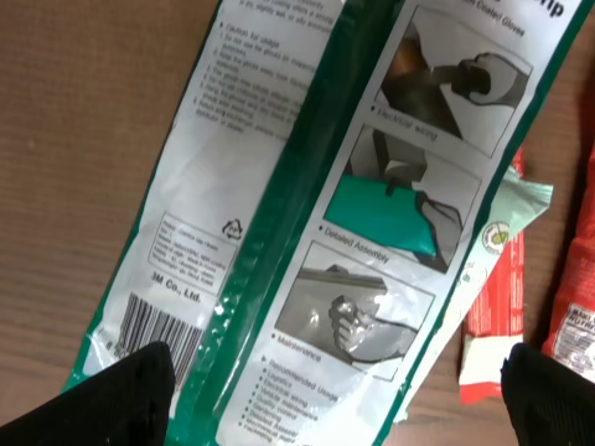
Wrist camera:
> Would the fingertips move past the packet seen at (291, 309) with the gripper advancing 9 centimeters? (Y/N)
Y.
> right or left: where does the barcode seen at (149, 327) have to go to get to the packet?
Right.
